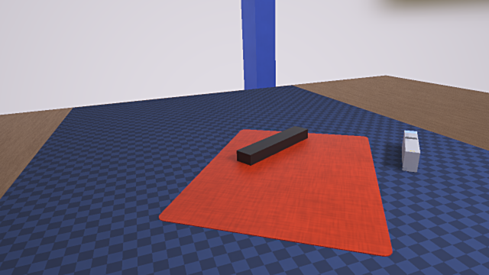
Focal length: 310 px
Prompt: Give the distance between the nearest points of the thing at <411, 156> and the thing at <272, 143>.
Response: 185 mm

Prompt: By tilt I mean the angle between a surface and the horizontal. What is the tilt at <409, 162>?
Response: 90°

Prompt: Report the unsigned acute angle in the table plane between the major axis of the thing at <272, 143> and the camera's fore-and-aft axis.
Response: 45°

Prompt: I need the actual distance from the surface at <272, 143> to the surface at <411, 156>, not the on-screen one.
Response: 238 mm

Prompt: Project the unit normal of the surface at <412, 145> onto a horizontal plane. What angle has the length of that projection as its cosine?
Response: 90°

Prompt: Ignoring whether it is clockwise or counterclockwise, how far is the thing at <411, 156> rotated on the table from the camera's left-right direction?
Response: 65°

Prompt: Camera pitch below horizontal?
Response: 20°

